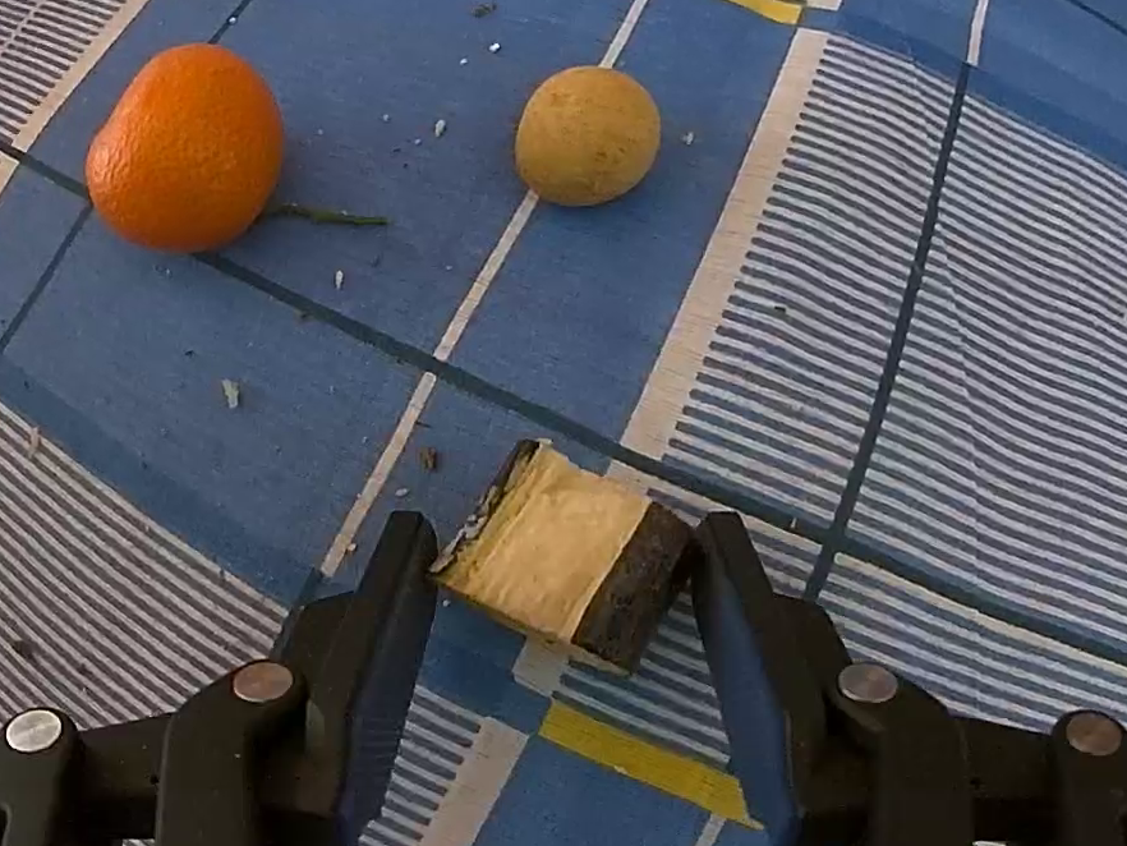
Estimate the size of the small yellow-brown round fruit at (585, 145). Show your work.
Real size ≈ 2.6 cm
Edge pixels: (571, 204), (605, 68)
Size in pixels = √((605 − 571)² + (204 − 68)²) = 140 px
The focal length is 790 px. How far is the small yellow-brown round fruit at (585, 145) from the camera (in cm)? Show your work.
Depth = focal length × real size / size in pixels = 790 × 2.6 / 140 = 14.7 cm
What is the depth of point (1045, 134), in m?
0.151
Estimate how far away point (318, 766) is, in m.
0.067
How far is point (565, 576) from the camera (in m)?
0.102
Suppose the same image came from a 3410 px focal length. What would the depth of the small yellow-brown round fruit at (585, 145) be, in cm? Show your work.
Depth = focal length × real size / size in pixels = 3410 × 2.6 / 140 = 63.3 cm
